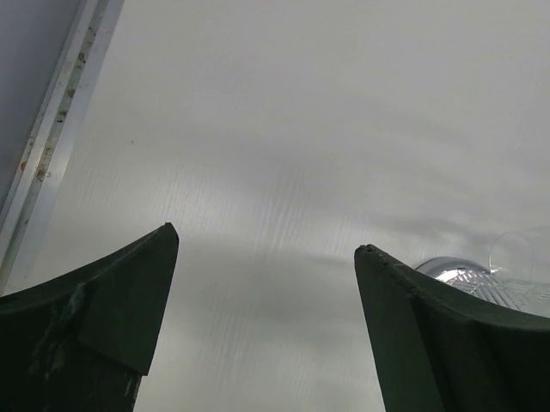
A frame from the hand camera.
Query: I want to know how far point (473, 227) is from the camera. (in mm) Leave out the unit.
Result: 386
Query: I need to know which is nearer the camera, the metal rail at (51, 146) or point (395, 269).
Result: point (395, 269)
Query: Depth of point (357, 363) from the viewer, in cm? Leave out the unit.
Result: 34.6
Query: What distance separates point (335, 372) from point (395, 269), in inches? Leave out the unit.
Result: 10.9
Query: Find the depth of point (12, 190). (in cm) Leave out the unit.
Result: 31.2
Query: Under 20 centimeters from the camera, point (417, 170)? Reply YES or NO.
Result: NO
